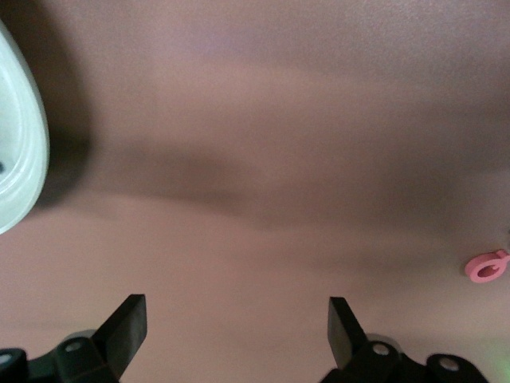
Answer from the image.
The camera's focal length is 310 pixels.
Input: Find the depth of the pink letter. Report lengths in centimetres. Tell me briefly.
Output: 29 centimeters from the camera.
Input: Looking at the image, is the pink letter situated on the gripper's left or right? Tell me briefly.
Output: Right, I think.
